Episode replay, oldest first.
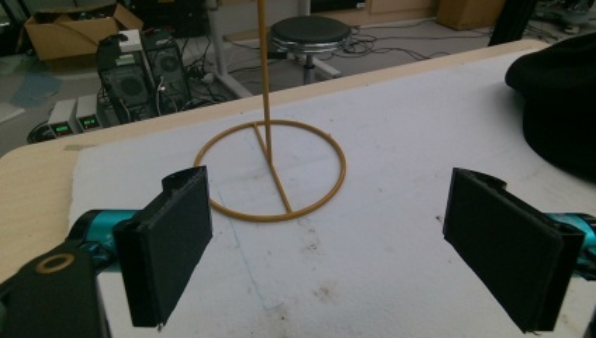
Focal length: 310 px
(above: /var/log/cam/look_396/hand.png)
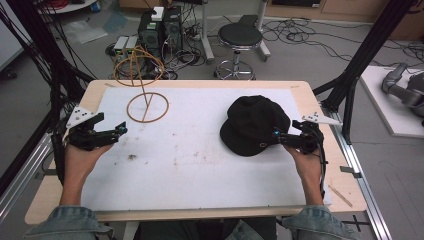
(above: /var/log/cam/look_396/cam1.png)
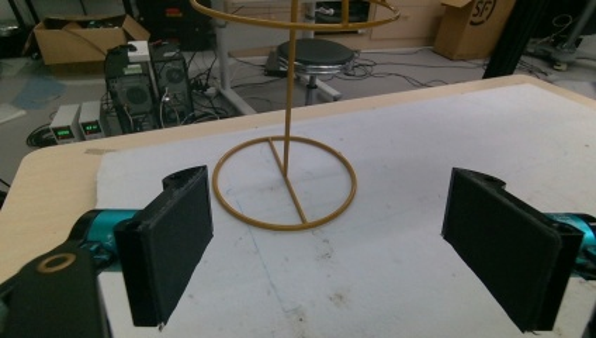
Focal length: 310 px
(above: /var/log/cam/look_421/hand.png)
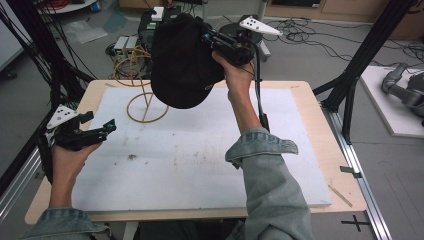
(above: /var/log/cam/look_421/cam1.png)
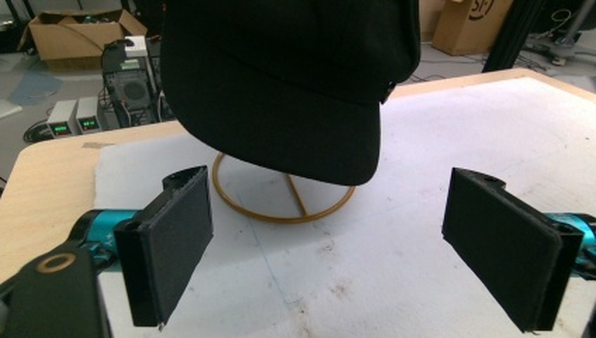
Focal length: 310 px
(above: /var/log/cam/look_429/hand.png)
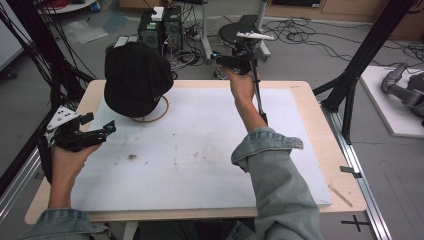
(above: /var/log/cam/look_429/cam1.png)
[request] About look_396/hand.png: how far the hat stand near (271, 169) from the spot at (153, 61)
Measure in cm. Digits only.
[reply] 142.5
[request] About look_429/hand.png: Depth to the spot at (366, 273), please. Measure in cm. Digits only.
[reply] 25.0
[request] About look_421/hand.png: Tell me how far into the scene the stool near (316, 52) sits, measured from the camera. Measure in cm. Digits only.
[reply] 121.0
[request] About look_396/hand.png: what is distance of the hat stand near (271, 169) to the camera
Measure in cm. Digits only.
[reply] 32.1
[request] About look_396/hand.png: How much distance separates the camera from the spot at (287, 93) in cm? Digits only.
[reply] 47.3
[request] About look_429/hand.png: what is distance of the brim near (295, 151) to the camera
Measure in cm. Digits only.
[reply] 17.9
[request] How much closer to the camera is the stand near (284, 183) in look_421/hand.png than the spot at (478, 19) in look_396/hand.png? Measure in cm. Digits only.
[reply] 233.1
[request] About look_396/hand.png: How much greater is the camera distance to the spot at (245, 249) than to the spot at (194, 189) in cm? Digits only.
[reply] 16.1
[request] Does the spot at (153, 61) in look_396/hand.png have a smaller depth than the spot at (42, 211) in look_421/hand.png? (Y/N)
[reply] N
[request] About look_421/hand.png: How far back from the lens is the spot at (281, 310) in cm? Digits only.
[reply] 22.9
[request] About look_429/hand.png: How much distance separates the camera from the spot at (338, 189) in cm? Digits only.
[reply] 32.9
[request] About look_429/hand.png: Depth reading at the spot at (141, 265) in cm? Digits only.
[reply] 6.5
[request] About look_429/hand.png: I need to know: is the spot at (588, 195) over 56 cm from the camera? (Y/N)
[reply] N
